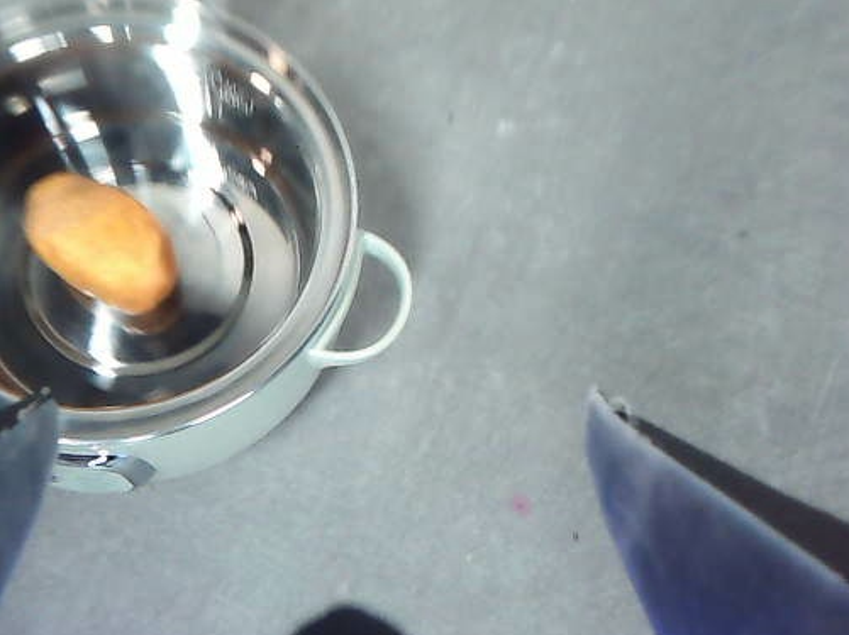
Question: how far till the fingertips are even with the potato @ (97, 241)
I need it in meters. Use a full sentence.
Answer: Measured along the approach axis, the fingertips are short of the potato @ (97, 241) by 0.259m.

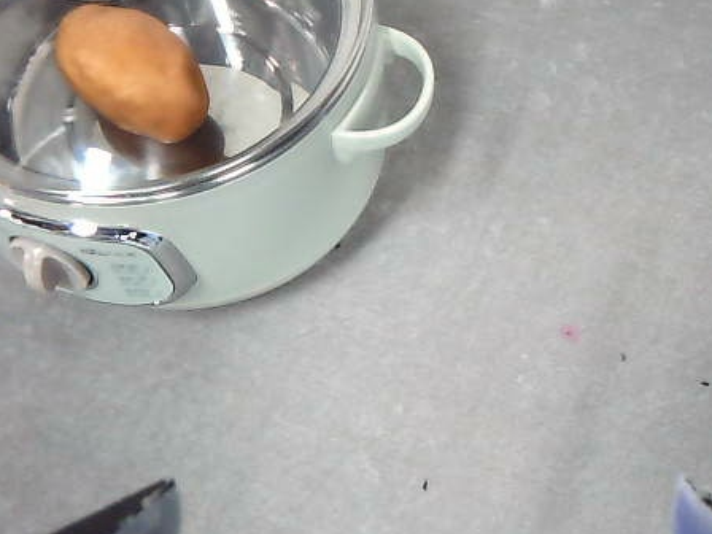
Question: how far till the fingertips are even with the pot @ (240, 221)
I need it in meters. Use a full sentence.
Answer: Measured along the approach axis, the fingertips are short of the pot @ (240, 221) by 0.239m.

